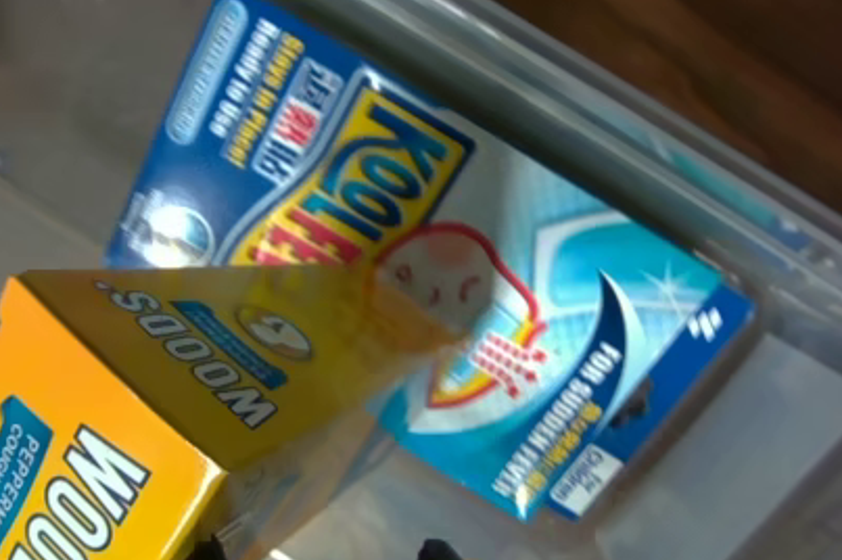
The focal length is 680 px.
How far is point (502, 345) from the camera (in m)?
0.215
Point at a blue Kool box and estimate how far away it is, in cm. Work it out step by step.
Location: (316, 168)
Endpoints: (166, 120), (662, 421)
Span in pixels = √((662 − 166)² + (421 − 120)²) = 580 px
Real span ≈ 18.9 cm
Depth = focal length × real span / span in pixels = 680 × 18.9 / 580 = 22.2 cm
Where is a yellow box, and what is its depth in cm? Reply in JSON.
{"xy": [164, 423], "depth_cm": 8.8}
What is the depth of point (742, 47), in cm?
20.9
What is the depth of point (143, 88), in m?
0.243
